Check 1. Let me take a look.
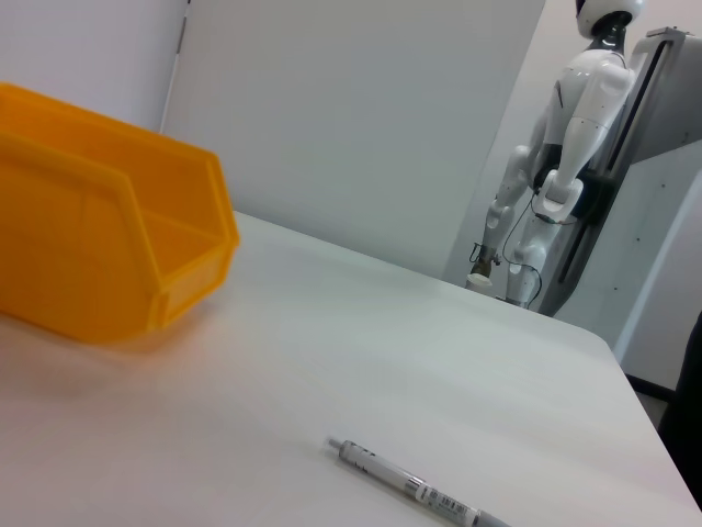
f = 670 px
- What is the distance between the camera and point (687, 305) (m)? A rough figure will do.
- about 2.40 meters
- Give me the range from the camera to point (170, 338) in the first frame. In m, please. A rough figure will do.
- about 0.48 meters
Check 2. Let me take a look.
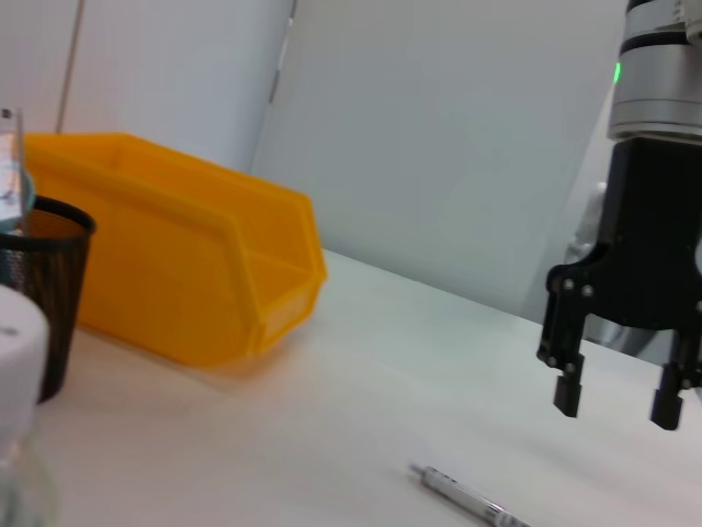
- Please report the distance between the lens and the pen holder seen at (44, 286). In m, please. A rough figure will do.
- about 0.36 meters
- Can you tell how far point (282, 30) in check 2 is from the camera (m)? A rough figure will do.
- about 0.86 meters
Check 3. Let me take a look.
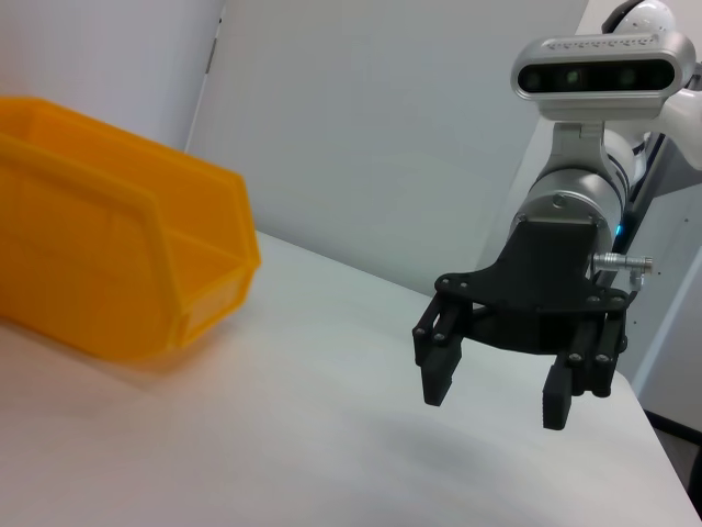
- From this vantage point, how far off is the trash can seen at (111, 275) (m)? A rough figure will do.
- about 0.41 meters
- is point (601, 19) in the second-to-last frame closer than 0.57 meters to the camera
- no
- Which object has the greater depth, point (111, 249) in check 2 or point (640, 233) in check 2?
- point (111, 249) in check 2
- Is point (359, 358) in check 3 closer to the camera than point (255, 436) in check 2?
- no
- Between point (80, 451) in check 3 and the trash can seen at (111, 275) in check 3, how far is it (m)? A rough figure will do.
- about 0.11 meters
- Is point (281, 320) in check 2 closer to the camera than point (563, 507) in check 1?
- no
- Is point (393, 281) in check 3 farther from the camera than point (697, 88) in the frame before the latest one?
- yes
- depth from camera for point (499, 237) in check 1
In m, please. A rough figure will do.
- about 2.41 meters
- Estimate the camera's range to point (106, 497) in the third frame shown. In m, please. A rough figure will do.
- about 0.32 meters
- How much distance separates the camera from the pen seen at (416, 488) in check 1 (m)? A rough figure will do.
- about 0.38 meters
